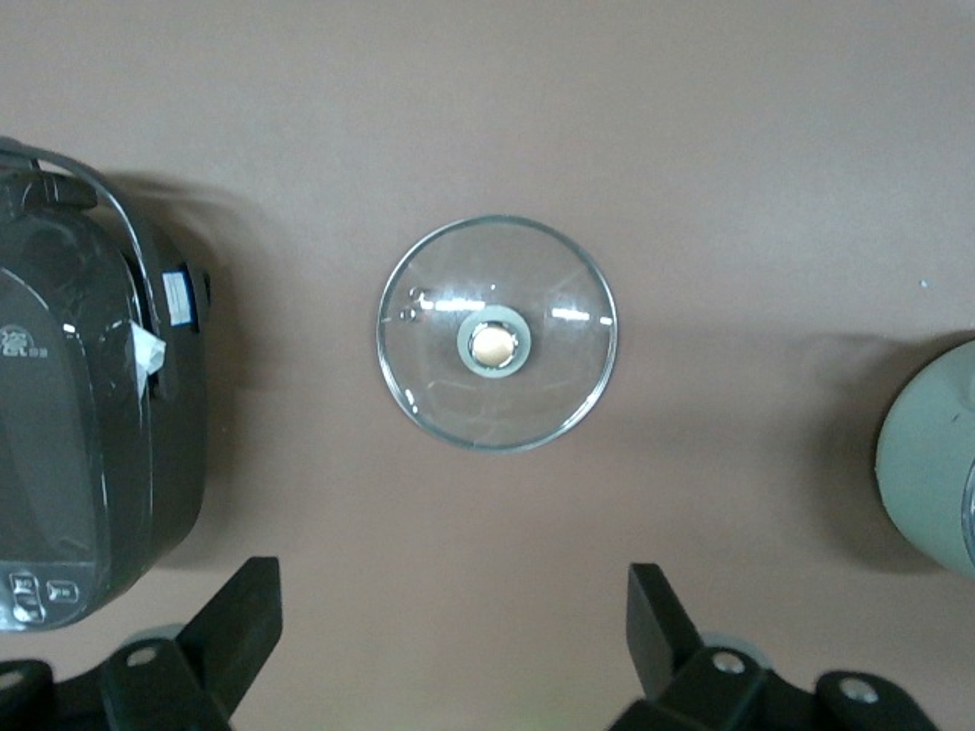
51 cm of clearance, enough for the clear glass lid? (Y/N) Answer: Y.
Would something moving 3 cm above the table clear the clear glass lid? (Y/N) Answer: N.
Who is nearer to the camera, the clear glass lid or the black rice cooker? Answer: The black rice cooker.
